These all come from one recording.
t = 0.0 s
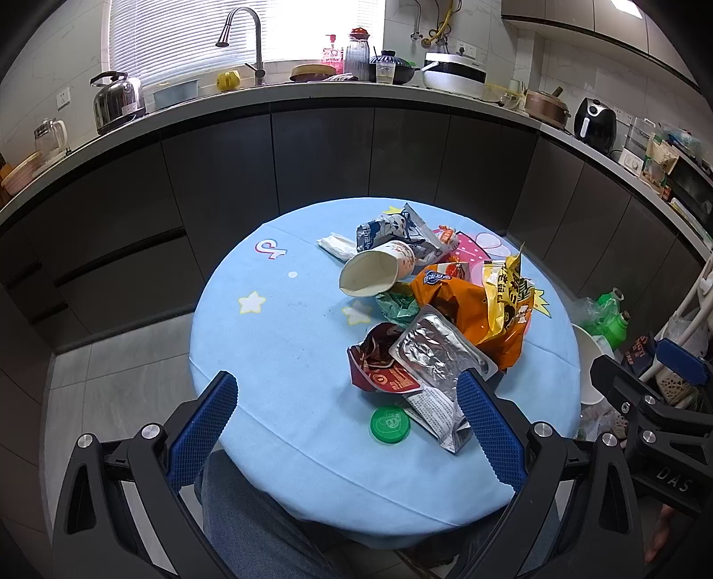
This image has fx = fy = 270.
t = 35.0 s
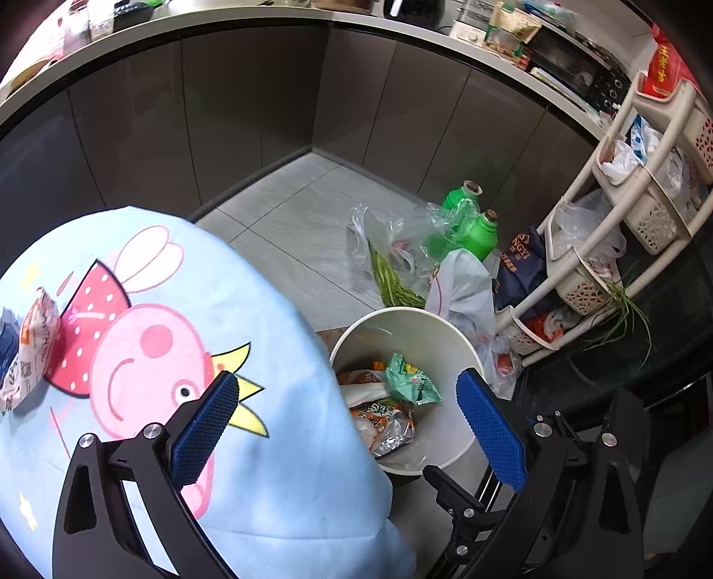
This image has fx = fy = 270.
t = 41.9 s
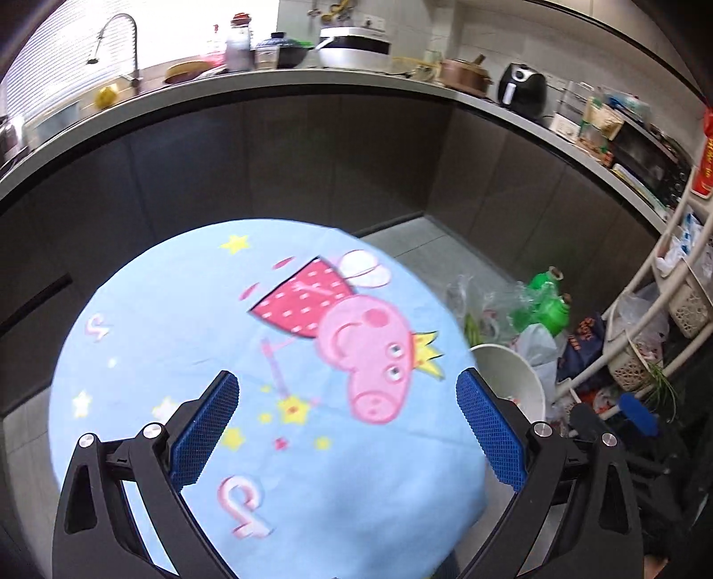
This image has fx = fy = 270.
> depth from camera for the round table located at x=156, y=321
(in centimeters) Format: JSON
{"result_cm": 28.3}
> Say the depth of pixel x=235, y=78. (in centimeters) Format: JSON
{"result_cm": 50.0}
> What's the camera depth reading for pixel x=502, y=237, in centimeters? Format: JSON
{"result_cm": 119.7}
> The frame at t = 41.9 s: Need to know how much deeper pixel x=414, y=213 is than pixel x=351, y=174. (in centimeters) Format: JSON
{"result_cm": 47.3}
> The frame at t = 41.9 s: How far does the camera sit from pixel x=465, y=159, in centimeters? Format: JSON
{"result_cm": 116.3}
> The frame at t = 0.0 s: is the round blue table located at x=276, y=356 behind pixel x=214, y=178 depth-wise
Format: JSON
{"result": false}
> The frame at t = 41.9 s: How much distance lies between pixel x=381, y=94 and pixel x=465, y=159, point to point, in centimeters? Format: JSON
{"result_cm": 58.8}
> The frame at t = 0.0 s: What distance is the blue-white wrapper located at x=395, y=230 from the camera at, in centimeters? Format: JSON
{"result_cm": 34.4}
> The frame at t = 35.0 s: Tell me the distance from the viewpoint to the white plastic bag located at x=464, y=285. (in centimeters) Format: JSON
{"result_cm": 75.2}
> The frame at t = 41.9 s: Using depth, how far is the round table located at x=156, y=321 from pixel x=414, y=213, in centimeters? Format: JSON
{"result_cm": 145.6}
